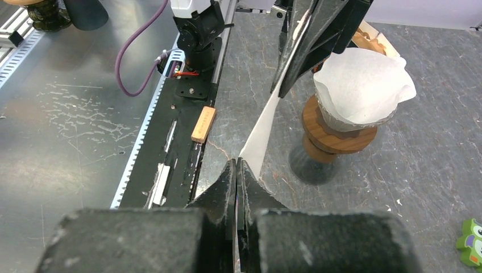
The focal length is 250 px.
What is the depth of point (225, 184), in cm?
10.1
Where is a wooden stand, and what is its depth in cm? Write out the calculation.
Pixel: (323, 145)
Endpoints: (302, 121), (359, 151)
Apparent span = √((359 − 302)² + (151 − 121)²) = 64 px
Actual span ≈ 8.1 cm
Depth = focal length × actual span ÷ apparent span = 250 × 8.1 ÷ 64 = 31.6 cm
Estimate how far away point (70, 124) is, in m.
0.49
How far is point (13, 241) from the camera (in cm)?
37.8
